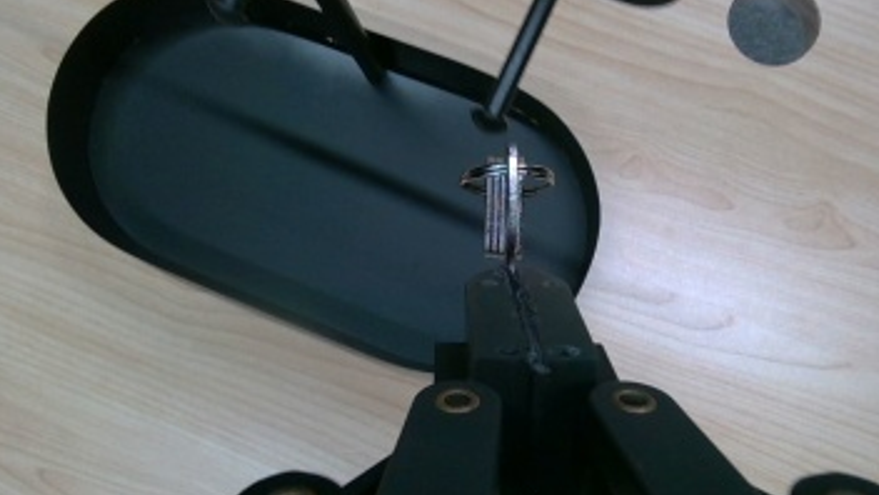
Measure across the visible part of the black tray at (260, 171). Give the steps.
Actual size ≈ 30.3 cm
Opposite edges: (60, 67), (584, 276)
Size in pixels = √((584 − 60)² + (276 − 67)²) = 564 px
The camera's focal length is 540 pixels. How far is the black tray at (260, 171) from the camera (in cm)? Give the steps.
Depth = focal length × actual size / size in pixels = 540 × 30.3 / 564 = 29.0 cm
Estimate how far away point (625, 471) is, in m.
0.06
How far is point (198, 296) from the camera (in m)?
0.30
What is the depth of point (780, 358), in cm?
28.5
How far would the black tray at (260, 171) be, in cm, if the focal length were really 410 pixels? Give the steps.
Depth = focal length × actual size / size in pixels = 410 × 30.3 / 564 = 22.0 cm
